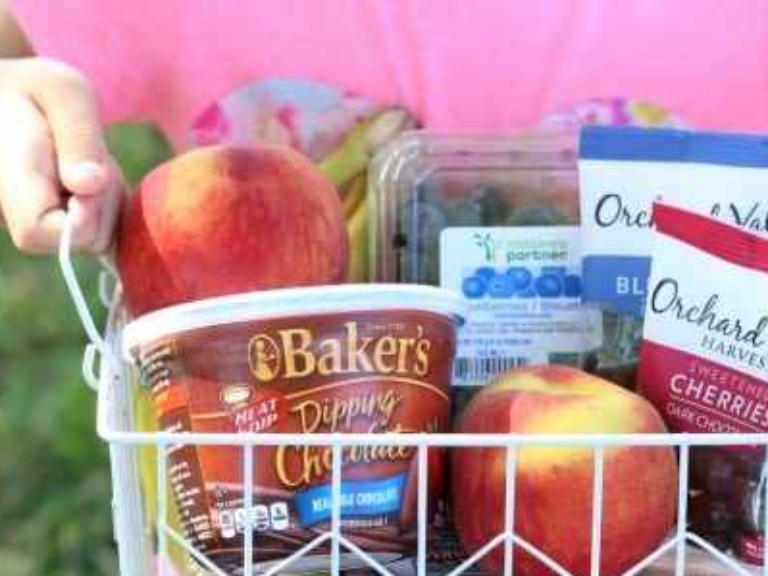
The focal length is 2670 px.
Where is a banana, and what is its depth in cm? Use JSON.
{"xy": [357, 180], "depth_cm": 96.1}
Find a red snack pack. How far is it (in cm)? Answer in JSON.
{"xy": [742, 361], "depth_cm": 81.5}
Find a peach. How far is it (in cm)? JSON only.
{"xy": [230, 228], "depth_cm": 84.8}
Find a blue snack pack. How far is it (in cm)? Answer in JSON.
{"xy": [688, 183], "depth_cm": 85.0}
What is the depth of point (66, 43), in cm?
101.2
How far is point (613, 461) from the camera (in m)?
0.804
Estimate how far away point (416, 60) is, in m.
1.012
